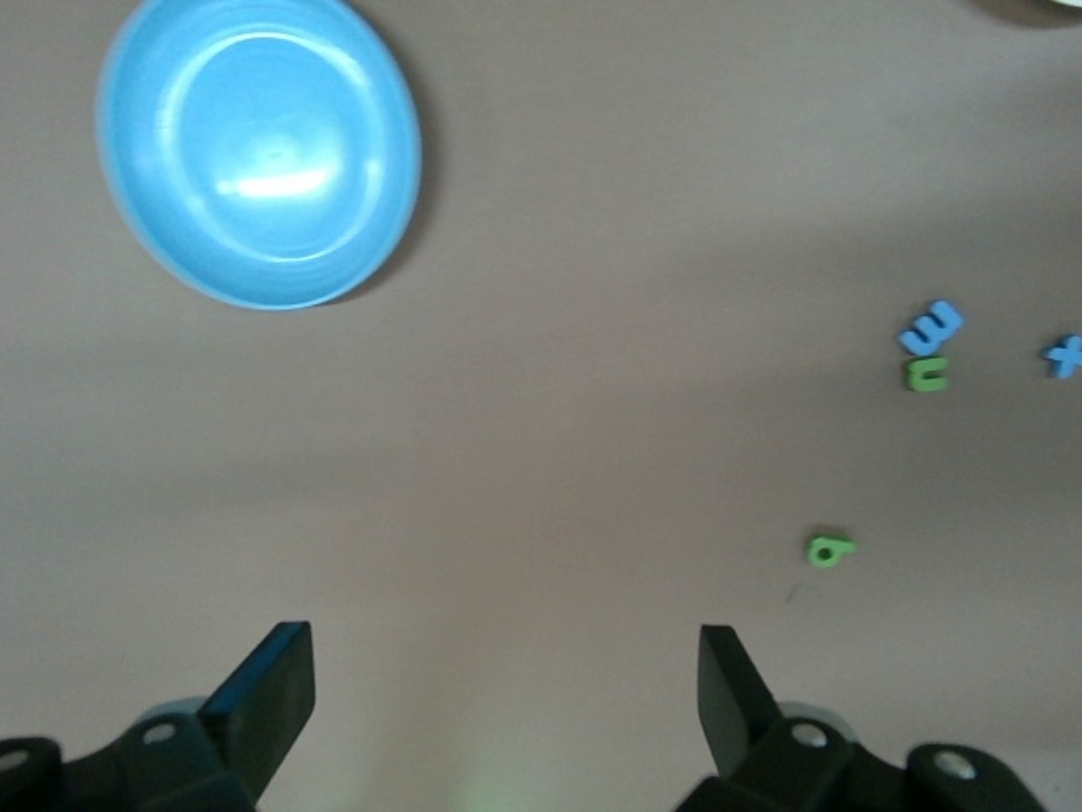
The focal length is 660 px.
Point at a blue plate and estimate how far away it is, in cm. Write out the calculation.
Position in the image: (259, 151)
Endpoints: (100, 154), (420, 154)
Size in pixels = 420 − 100 = 320 px
Real size ≈ 20.2 cm
Distance from the camera = focal length × real size / size in pixels = 660 × 20.2 / 320 = 41.7 cm
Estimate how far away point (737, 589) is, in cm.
51.3
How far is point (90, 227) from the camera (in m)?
0.446
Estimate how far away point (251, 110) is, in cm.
41.8
